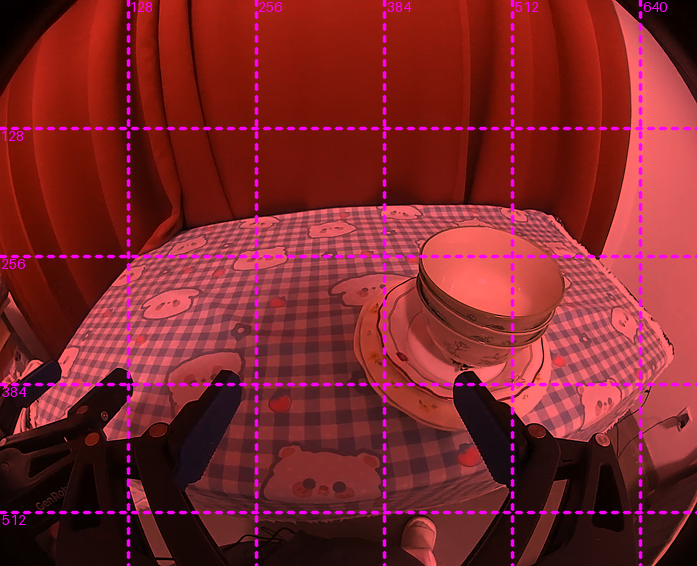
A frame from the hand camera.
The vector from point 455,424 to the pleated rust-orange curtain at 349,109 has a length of 0.597 meters.
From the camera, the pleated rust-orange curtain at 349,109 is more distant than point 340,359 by 0.192 meters.
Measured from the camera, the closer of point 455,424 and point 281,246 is point 455,424.
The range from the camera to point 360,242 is 0.501 meters.
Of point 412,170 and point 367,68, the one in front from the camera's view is point 367,68.
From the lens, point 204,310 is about 0.356 meters away.
